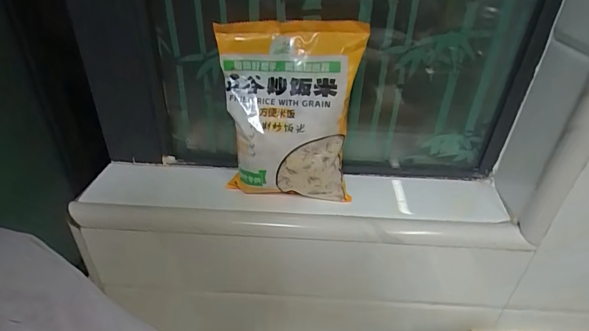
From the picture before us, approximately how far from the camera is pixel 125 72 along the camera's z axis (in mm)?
459

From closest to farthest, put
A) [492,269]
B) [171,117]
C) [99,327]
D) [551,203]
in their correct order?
[99,327] → [551,203] → [492,269] → [171,117]

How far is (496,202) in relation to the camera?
1.483 feet

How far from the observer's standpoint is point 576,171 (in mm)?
356

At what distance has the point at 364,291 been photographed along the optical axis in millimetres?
462

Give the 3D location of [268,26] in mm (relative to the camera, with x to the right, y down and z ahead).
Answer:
(-25, -135, 377)

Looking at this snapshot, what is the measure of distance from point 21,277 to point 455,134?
0.46 m

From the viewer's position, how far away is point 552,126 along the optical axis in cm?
42.5

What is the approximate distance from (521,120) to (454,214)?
0.444 ft

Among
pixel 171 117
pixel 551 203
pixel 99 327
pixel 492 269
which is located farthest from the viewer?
pixel 171 117

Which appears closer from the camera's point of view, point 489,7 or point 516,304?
point 489,7

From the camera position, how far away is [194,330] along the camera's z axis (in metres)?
0.52

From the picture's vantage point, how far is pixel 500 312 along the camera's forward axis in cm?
47.5

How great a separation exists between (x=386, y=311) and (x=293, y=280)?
12.8 centimetres

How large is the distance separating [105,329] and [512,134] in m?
0.45

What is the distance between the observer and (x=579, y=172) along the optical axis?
0.36 metres

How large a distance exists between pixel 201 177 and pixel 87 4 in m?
0.22

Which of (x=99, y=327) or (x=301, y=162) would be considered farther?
(x=301, y=162)

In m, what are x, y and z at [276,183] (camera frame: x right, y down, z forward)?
(-0.019, 0.019, 0.423)

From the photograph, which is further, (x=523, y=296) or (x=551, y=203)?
(x=523, y=296)

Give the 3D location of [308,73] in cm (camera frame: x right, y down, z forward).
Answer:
(1.4, -8.9, 37.8)

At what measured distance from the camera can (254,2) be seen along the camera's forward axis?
42.2cm

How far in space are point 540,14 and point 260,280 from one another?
1.354 feet
